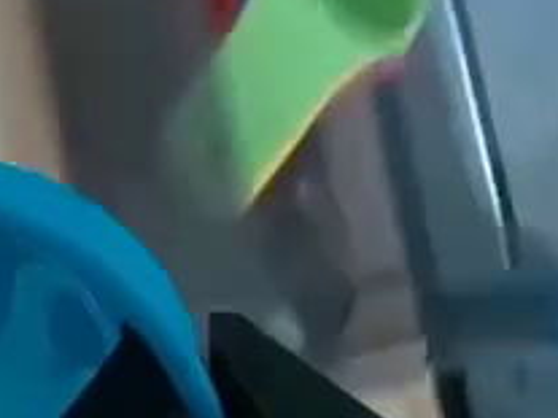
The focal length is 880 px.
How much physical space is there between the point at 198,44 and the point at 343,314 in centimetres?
15.2

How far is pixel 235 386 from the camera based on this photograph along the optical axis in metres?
0.086

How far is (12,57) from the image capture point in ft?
0.848

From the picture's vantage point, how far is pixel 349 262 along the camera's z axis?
34.8 cm

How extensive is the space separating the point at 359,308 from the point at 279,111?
4.95 inches

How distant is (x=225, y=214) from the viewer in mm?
223

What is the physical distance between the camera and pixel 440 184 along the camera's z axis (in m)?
0.399

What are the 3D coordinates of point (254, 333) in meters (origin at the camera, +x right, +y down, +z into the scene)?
(-0.003, 0.014, 0.100)

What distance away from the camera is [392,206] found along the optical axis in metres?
0.374

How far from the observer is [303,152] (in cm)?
34.3

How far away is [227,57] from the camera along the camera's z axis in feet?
0.770

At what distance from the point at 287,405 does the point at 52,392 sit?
0.155ft

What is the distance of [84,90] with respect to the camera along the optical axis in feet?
0.845

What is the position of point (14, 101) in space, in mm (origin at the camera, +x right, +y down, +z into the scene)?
(-80, -33, 256)

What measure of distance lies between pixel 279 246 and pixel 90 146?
0.091 m

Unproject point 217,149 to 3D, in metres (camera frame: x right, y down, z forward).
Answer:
(-0.016, -0.015, 0.219)
